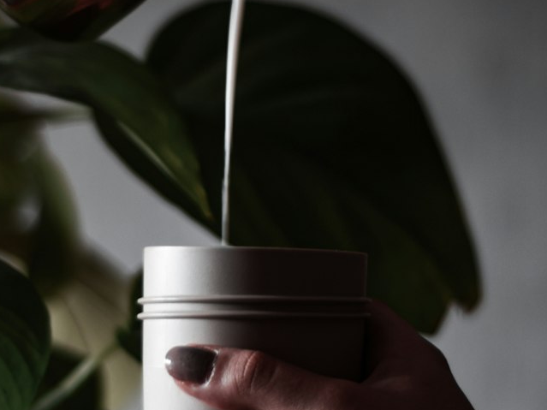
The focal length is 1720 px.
Input: What's your best estimate of how long the large dark green leaf @ (322, 149) is? (Unit: m) Just the number.
Output: 0.166
Input: Would you mind estimating how wide the large dark green leaf @ (322, 149) is? (Unit: m) Just the number.
Output: 0.097
Input: In this picture, how far from the camera is the large dark green leaf @ (322, 149)? (Unit: m) Just the number.
Output: 0.698
